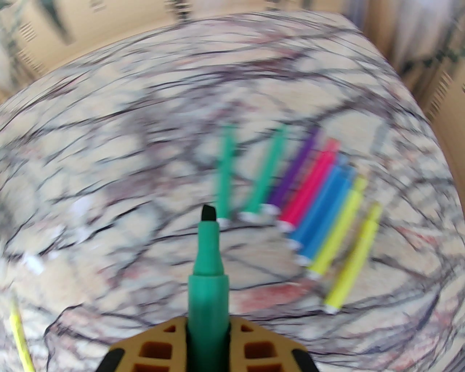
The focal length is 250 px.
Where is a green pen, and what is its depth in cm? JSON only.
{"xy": [225, 167], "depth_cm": 25.0}
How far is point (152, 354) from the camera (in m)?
0.07
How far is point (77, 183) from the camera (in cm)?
28.7
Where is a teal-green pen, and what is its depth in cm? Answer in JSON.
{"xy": [209, 283], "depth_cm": 7.5}
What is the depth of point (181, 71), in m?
0.34
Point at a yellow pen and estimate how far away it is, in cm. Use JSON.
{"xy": [335, 300], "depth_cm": 17.9}
